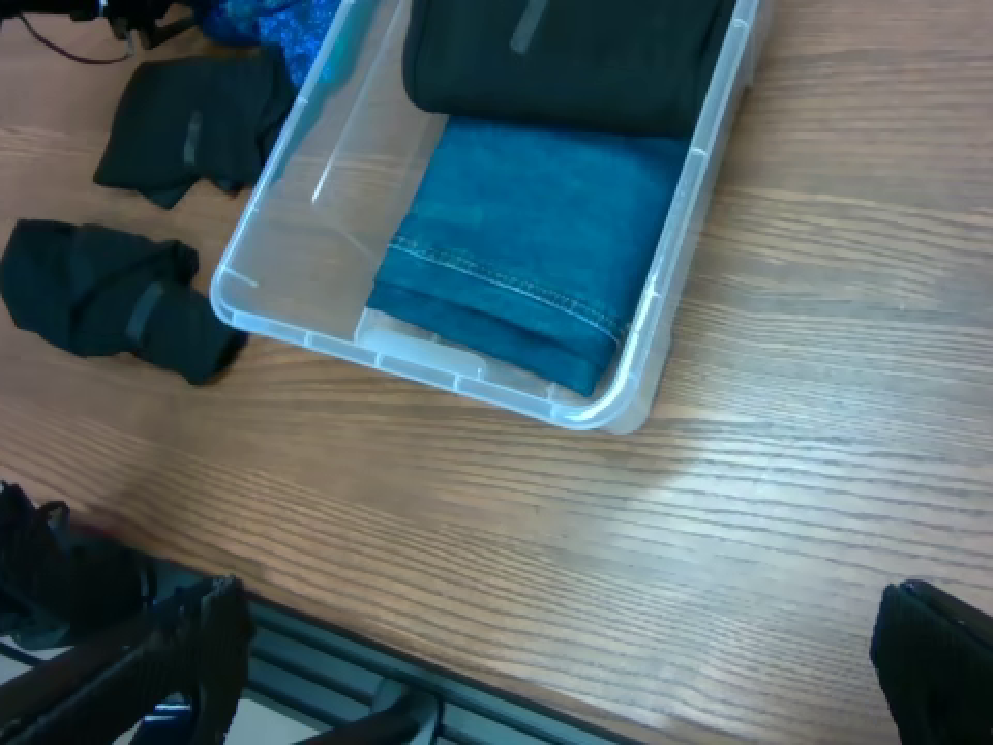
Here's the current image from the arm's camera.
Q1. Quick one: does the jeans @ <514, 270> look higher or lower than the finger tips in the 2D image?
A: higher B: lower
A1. A

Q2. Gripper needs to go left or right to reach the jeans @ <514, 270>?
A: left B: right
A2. A

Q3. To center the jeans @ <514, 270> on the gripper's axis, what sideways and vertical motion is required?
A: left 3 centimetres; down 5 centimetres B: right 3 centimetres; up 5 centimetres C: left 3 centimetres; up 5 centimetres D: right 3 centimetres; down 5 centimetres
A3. A

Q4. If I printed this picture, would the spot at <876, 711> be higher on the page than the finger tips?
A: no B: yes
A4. A

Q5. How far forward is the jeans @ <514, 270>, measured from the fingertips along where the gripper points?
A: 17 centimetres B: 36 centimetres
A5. B

